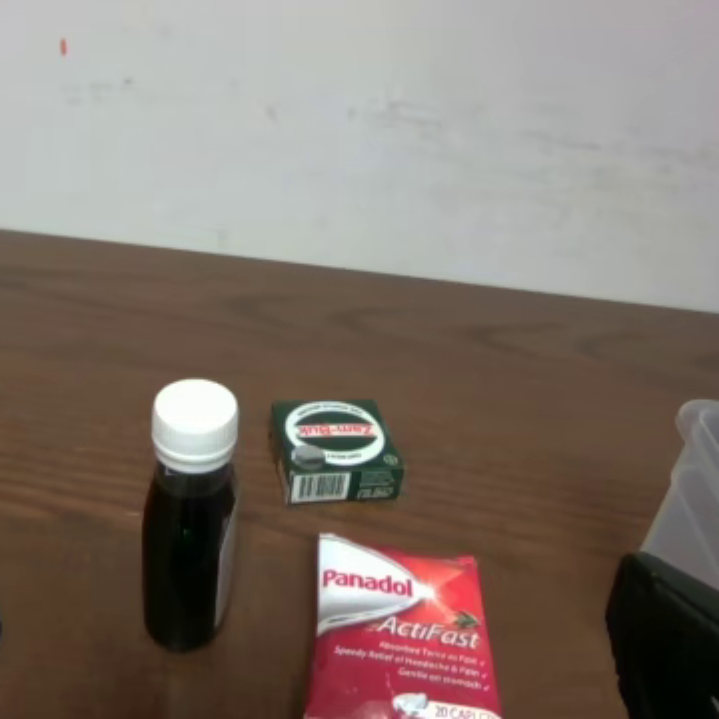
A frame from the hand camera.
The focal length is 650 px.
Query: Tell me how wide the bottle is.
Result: 0.033 m
